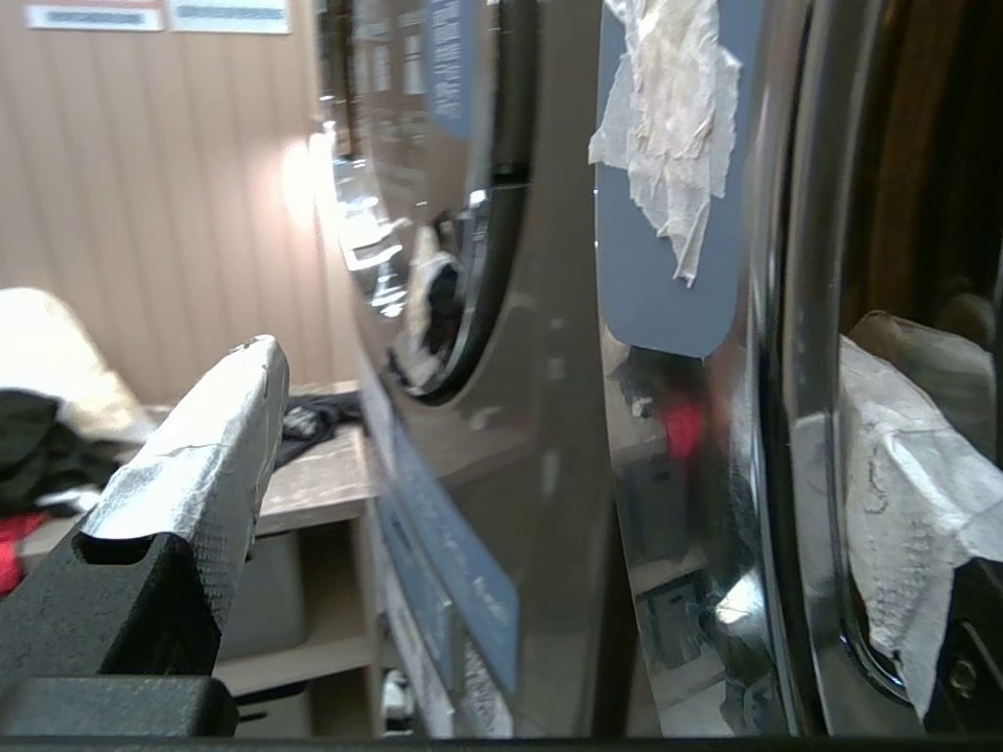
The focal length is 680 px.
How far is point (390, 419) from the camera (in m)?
0.670
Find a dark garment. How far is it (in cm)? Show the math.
Location: (313, 414)
Endpoints: (297, 397), (323, 441)
Span in pixels = √((323 − 297)² + (441 − 397)²) = 51 px
True span ≈ 9.8 cm
Depth = focal length × true span ÷ span in pixels = 680 × 9.8 ÷ 51 = 130.7 cm
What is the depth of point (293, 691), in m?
1.405
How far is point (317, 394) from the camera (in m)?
1.461
